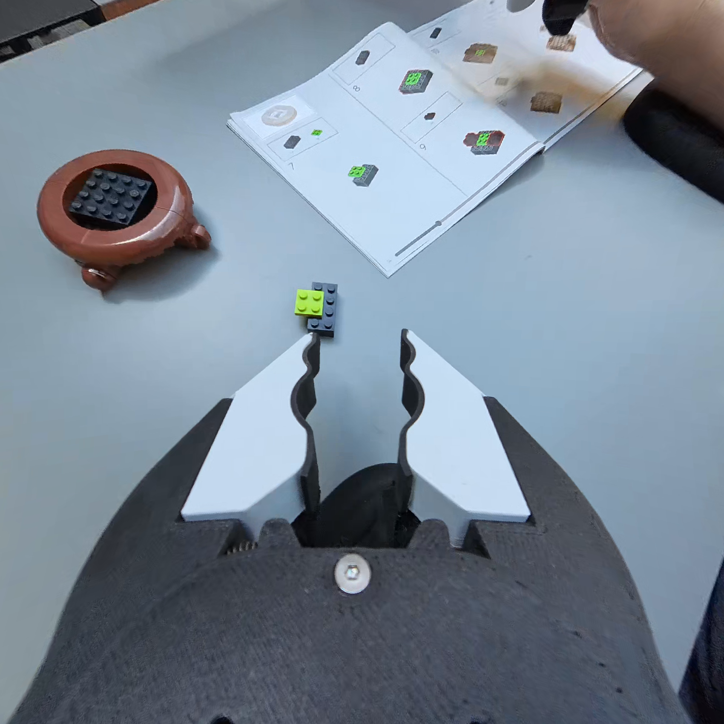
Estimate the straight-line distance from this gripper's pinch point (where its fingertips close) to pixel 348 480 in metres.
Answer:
0.077

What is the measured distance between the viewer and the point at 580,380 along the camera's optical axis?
0.199m

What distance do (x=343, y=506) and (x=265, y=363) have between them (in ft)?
0.294

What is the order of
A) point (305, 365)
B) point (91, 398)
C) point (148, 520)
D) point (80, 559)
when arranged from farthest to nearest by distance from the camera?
1. point (91, 398)
2. point (80, 559)
3. point (305, 365)
4. point (148, 520)

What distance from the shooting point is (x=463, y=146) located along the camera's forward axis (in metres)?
0.244

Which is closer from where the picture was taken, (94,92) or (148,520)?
(148,520)

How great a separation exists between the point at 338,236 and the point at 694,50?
1.046ft

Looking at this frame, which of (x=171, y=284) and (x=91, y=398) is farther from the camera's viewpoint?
(x=171, y=284)

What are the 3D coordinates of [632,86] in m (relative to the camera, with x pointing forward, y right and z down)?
(0.306, 0.273, -0.278)

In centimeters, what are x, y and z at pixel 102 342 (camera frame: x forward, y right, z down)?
(17.2, -14.7, -1.1)

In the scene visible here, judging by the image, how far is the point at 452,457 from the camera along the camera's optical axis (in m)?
0.074

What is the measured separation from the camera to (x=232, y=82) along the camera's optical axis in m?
0.246

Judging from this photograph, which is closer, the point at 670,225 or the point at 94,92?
the point at 94,92

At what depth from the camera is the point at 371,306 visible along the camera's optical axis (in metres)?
0.199

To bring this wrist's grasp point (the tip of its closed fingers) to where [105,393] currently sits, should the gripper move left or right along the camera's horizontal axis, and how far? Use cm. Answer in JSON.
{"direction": "left", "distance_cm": 13.7}

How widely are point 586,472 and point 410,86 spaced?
319 millimetres

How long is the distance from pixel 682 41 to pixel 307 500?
1.379 feet

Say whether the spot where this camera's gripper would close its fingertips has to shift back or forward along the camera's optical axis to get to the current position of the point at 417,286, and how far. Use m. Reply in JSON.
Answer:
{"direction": "forward", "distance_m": 0.054}

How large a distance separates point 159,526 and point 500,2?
529 millimetres

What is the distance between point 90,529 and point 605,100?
0.513 metres

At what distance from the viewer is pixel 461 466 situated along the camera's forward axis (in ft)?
0.237

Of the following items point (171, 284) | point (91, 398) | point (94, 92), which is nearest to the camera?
point (91, 398)

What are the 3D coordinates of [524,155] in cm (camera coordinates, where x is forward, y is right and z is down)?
(24.3, 13.0, -16.5)

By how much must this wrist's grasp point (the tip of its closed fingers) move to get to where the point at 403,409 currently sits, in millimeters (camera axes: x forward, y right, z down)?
(27, 25, 42)

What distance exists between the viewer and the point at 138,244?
0.542 ft

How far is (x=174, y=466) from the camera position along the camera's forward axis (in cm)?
7.3

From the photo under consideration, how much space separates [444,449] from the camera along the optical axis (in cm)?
7.6
